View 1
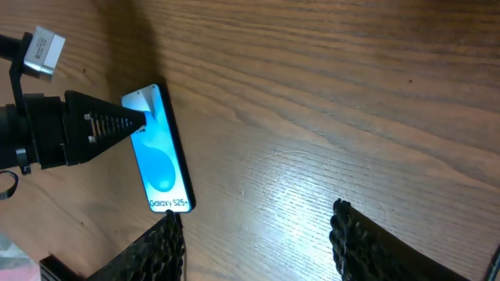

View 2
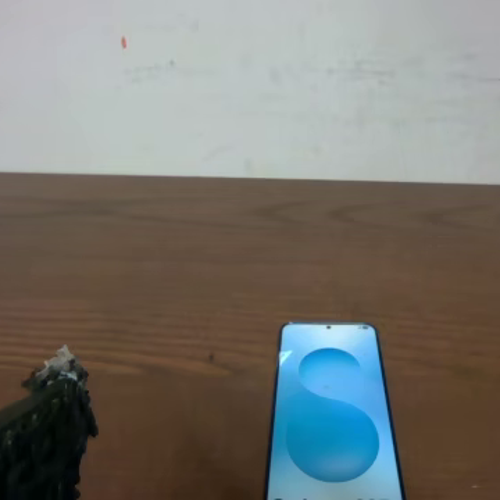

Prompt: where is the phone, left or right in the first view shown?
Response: Left.

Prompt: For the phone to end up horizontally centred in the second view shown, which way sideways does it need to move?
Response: Left.

